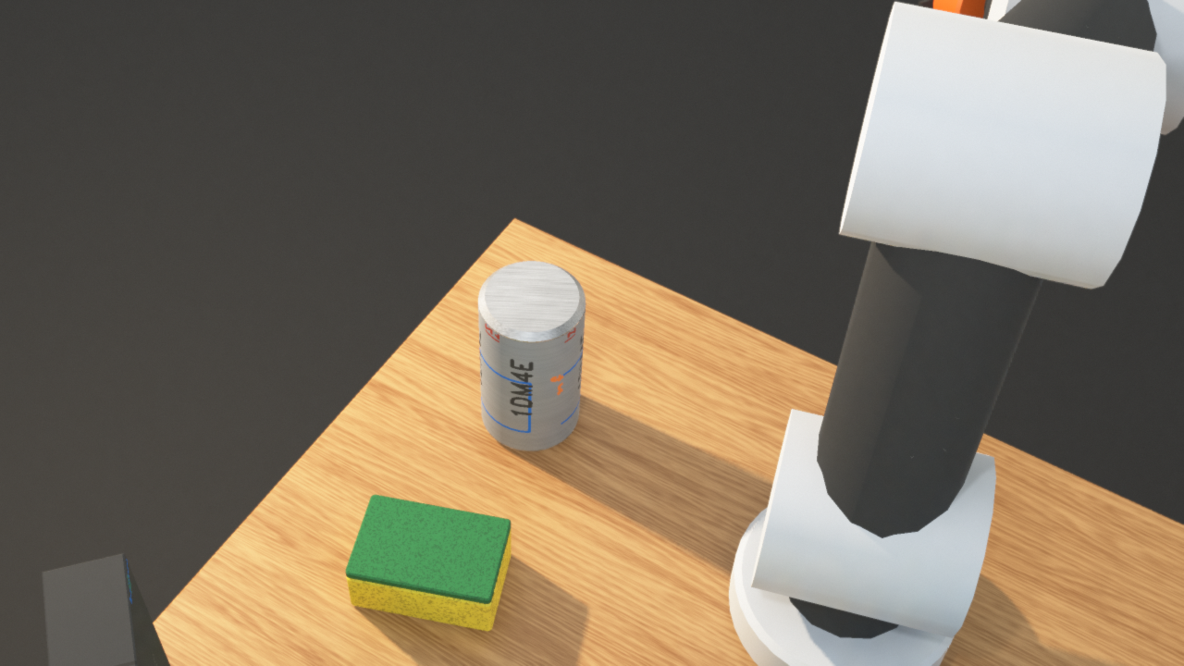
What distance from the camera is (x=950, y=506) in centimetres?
73.2

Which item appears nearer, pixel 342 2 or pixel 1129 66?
pixel 1129 66

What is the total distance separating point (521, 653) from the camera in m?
0.831

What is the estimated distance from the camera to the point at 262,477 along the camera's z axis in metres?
1.822

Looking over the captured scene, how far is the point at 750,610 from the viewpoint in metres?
0.817

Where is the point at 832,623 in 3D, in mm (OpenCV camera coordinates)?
(139, 168, 802)

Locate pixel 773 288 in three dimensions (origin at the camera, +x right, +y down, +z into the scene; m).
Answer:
(0.271, -0.067, 2.077)

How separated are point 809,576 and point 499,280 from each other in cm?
26.3

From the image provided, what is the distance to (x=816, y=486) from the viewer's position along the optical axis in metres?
0.740

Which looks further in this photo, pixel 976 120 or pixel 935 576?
pixel 935 576

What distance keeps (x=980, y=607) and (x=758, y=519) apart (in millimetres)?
149

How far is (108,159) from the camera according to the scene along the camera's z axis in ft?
7.187

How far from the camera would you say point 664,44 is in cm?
243.5

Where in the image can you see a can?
(531,354)

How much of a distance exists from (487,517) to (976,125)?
406 millimetres

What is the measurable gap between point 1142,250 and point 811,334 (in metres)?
0.570

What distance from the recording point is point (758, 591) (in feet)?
2.708

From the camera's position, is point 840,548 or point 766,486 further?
point 766,486
